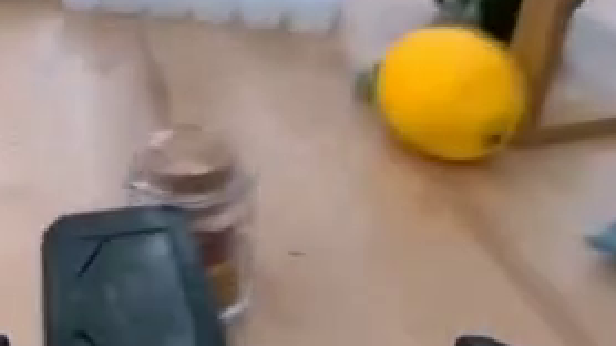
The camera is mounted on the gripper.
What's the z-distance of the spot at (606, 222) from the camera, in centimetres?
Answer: 29.7
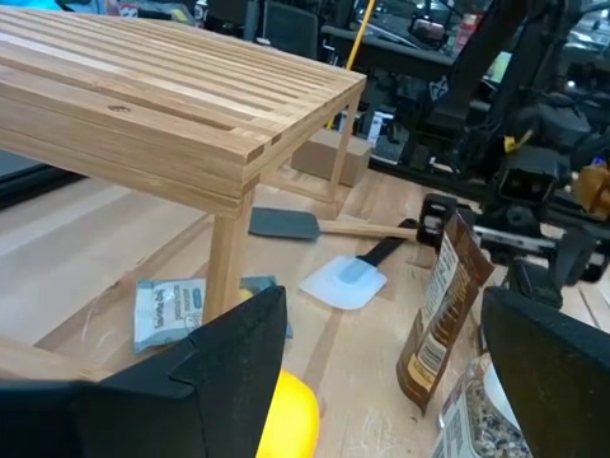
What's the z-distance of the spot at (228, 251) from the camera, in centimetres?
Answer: 16.8
